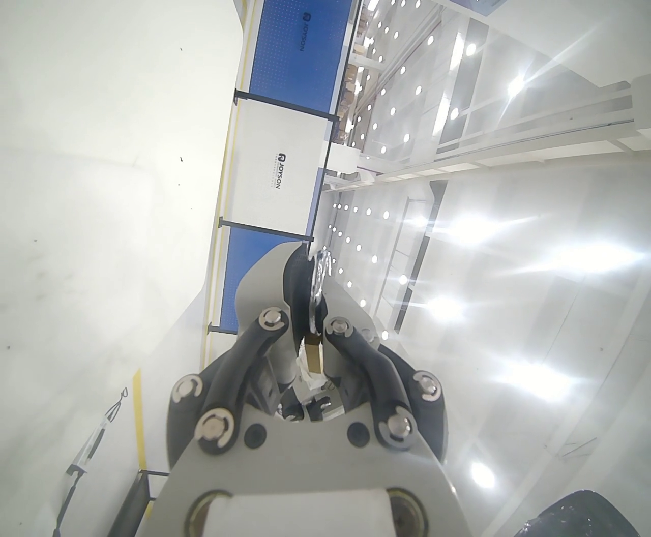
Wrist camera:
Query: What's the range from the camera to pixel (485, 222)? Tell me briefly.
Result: It's 11.1 feet away.
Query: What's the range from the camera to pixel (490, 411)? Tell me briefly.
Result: It's 9.7 feet away.
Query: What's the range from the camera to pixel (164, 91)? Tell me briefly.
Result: It's 0.9 feet away.
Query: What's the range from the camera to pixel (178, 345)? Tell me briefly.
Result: It's 7.9 feet away.
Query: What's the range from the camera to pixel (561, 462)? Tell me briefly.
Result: It's 6.8 feet away.
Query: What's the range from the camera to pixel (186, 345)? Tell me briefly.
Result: It's 8.8 feet away.
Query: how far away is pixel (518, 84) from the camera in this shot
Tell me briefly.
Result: Looks like 10.0 feet.
